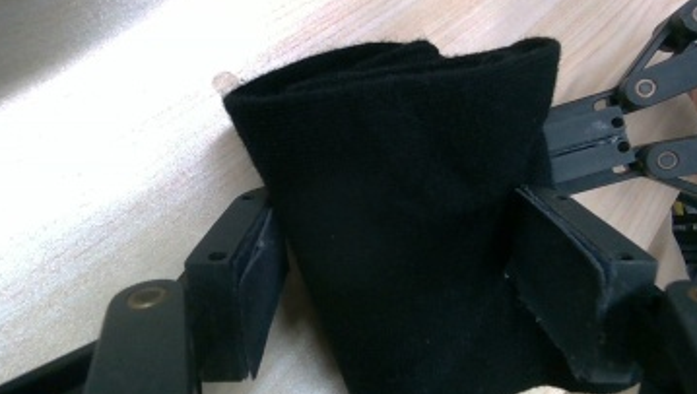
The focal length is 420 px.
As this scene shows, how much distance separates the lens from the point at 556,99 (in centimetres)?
16.6

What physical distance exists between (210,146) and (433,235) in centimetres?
6.0

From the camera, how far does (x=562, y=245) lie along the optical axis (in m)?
0.076

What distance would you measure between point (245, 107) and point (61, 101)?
1.94 inches

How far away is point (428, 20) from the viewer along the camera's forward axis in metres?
0.141

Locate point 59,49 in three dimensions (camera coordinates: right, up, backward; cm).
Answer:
(-6.5, 3.3, -9.4)

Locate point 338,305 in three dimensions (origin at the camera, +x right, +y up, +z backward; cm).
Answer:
(-0.2, -2.3, -8.8)

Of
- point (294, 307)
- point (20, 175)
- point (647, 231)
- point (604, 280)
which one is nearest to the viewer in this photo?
point (604, 280)

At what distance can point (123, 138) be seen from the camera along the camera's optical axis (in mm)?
98

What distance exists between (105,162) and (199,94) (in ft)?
0.089

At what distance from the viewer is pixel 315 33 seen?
0.401 feet

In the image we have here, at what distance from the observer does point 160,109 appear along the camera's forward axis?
10.2cm

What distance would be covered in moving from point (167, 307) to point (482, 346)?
6.9 cm

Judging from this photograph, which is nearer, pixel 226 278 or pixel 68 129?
pixel 226 278

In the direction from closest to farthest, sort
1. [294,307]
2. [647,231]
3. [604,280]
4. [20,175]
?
[604,280] < [20,175] < [294,307] < [647,231]

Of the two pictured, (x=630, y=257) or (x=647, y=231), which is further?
(x=647, y=231)

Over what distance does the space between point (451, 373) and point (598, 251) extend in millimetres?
44

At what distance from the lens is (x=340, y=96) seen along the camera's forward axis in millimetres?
72

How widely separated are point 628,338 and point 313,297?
5.8cm

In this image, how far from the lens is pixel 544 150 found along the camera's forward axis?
11.9 centimetres

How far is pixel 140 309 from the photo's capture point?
0.062 m

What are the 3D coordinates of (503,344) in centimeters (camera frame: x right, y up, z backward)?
(3.7, -3.5, -9.9)

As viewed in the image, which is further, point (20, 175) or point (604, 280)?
point (20, 175)
